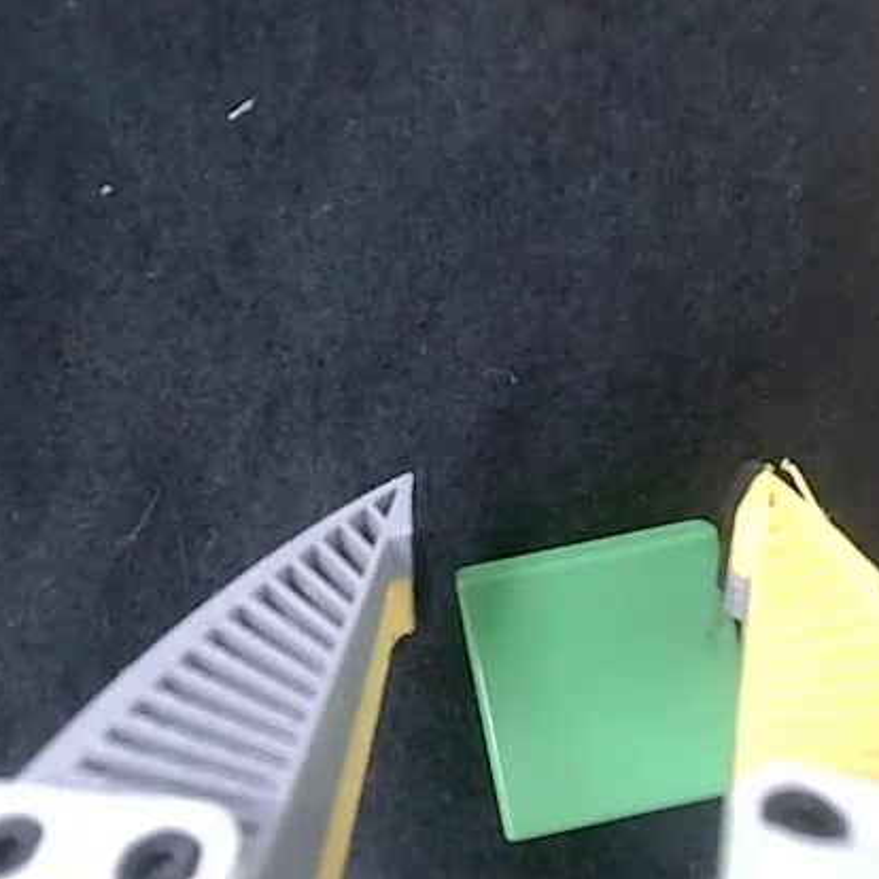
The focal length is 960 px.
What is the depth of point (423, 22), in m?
0.132
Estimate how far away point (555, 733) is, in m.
0.125
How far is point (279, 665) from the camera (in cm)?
9.1
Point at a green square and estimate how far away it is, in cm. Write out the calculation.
Position in the image: (593, 671)
Opposite edges: (582, 543), (637, 813)
Apparent size = √((637 - 582)² + (813 - 543)²) = 276 px
Real size ≈ 3.5 cm
Distance from the camera = focal length · real size / apparent size = 960 · 3.5 / 276 = 12.2 cm
